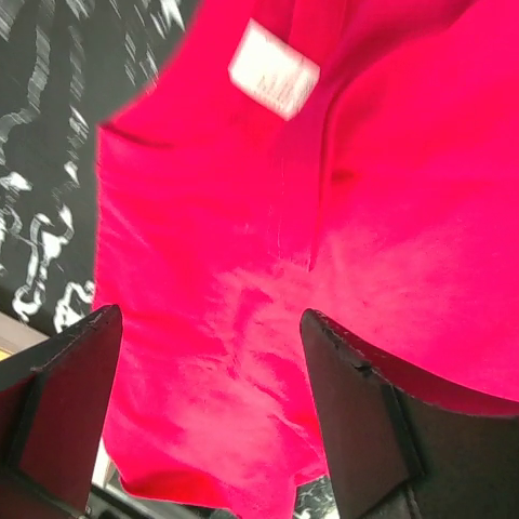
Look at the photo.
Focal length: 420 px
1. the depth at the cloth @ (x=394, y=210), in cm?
Approx. 20.9 centimetres.
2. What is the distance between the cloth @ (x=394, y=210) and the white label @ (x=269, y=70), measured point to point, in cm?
Approx. 9.1 centimetres.
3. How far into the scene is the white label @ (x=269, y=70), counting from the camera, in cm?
Approx. 19.8 centimetres.
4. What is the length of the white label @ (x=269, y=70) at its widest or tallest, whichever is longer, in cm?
Approx. 4.0 centimetres.
